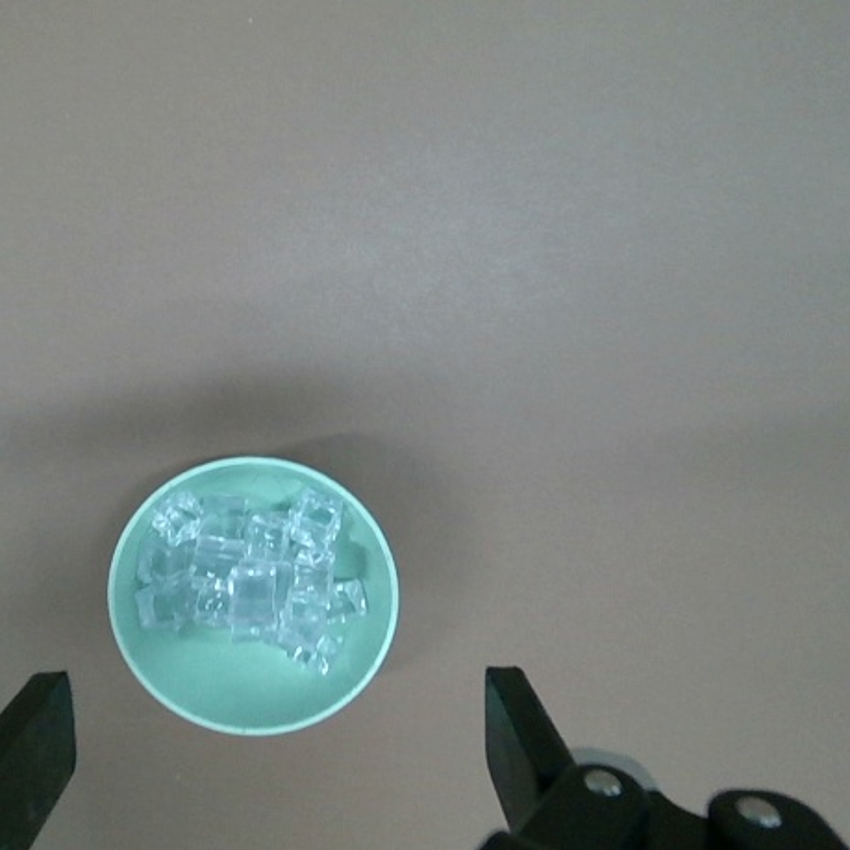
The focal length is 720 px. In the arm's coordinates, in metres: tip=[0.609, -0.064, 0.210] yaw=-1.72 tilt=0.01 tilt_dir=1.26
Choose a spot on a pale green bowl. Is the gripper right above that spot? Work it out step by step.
Pale green bowl: pixel (230, 687)
Where the gripper would land: (306, 497)
Offset right in the image ≈ -0.039 m
Offset up in the image ≈ -0.095 m
Image right, in the arm's axes = (cos(yaw), sin(yaw)) = (cos(-1.72), sin(-1.72)) = (-0.149, -0.989)
Image up, in the arm's axes = (-sin(yaw), cos(yaw)) = (0.989, -0.149)
Move = offset right × image right + offset up × image up = -0.039 × (-0.149, -0.989) + (-0.095) × (0.989, -0.149) = (-0.088, 0.053) m
Target = tip + move = (0.609, -0.064) + (-0.088, 0.053) = (0.521, -0.011) m
Distance to move = √((-0.088)² + 0.053²) = 0.103 m
Lined up (within 0.02 m)? 0.103 ≥ 0.02, so no
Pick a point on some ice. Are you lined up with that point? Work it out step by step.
Ice: pixel (180, 513)
Where the gripper would land: (306, 497)
Offset right in the image ≈ -0.060 m
Offset up in the image ≈ -0.005 m
Image right, in the arm's axes = (cos(yaw), sin(yaw)) = (cos(-1.72), sin(-1.72)) = (-0.149, -0.989)
Image up, in the arm's axes = (-sin(yaw), cos(yaw)) = (0.989, -0.149)
Move = offset right × image right + offset up × image up = -0.060 × (-0.149, -0.989) + (-0.005) × (0.989, -0.149) = (0.004, 0.060) m
Target = tip + move = (0.609, -0.064) + (0.004, 0.060) = (0.613, -0.004) m
Distance to move = √(0.004² + 0.060²) = 0.060 m
Lined up (within 0.02 m)? 0.060 ≥ 0.02, so no
